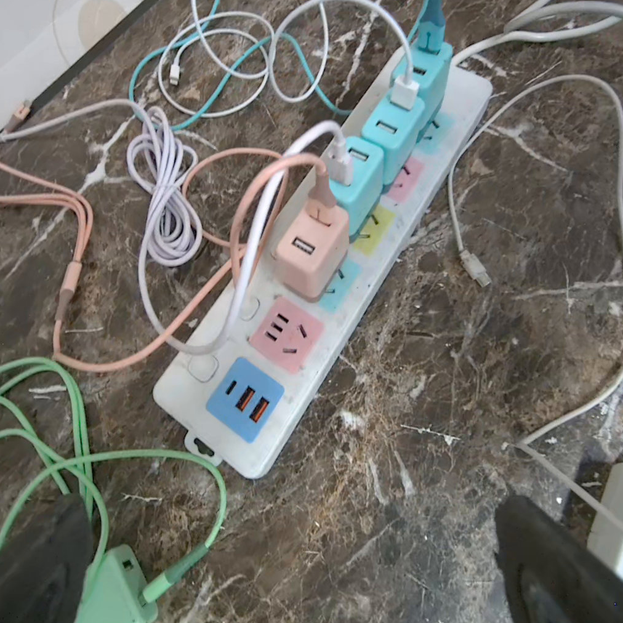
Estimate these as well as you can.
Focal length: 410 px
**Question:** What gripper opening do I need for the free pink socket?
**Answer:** 3.4cm

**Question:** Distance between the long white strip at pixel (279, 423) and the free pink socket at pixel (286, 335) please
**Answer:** 4.7cm

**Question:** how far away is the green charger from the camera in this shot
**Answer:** 21.0cm

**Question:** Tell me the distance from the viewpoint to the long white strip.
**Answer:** 22.9cm

